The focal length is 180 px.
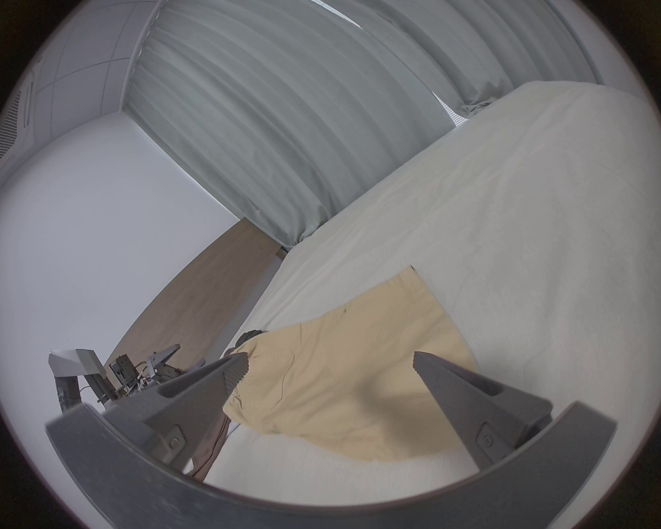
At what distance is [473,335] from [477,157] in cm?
46.1

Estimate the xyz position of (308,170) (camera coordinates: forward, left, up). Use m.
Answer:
(1.052, 0.131, 0.604)

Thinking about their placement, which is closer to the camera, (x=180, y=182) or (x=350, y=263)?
(x=350, y=263)

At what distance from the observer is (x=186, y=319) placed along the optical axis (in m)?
0.78

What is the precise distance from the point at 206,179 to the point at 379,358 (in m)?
1.59

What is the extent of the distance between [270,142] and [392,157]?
0.73m

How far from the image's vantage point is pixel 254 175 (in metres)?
1.12

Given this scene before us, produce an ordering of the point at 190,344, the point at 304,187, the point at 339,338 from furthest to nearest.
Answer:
the point at 304,187 > the point at 190,344 > the point at 339,338

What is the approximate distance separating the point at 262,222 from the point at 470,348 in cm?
143.9

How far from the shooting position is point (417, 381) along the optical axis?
0.14m

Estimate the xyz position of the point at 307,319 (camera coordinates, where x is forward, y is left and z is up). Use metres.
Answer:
(0.433, 0.054, -0.136)

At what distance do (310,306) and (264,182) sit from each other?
1034 millimetres

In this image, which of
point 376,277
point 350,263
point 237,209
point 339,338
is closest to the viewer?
point 339,338

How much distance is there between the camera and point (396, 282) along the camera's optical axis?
282 mm

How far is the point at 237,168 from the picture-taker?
43.33 inches

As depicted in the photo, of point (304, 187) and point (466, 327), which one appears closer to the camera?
point (466, 327)

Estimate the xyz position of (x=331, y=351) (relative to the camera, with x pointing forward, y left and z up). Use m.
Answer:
(0.265, -0.002, -0.136)

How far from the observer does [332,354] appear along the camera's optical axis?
258 mm

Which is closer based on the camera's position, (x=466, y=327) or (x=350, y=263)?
(x=466, y=327)

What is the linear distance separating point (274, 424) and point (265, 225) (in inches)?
52.58

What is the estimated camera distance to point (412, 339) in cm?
19.2

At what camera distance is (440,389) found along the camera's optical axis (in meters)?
0.06

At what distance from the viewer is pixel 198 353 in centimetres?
73.4
